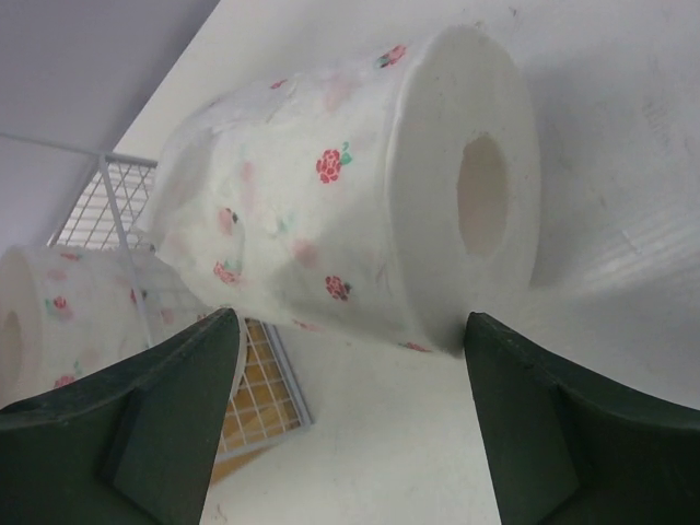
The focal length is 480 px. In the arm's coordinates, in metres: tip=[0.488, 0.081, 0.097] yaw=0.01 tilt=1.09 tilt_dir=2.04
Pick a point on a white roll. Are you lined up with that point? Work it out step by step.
White roll: at (339, 216)
Going straight down, the gripper lands at: (351, 320)
Gap right in the picture: about 0.014 m, ignoring height (the point only appears left of the landing spot because of the viewpoint)
Gap up in the picture: about 0.030 m
Picture right, in the arm's axes = (cos(yaw), sin(yaw)) = (cos(0.01), sin(0.01)) = (1.000, 0.010)
Picture up, in the arm's axes = (-sin(yaw), cos(yaw)) = (-0.010, 1.000)
Move = gap right * picture right + gap up * picture up = 0.014 * (1.000, 0.010) + 0.030 * (-0.010, 1.000) = (0.014, 0.030) m
Target = tip + move = (0.488, 0.081) + (0.014, 0.030) = (0.502, 0.111) m
Length of the move = sqrt(0.014^2 + 0.030^2) = 0.033 m
Lined up (within 0.02 m)? 0.033 >= 0.02, so no
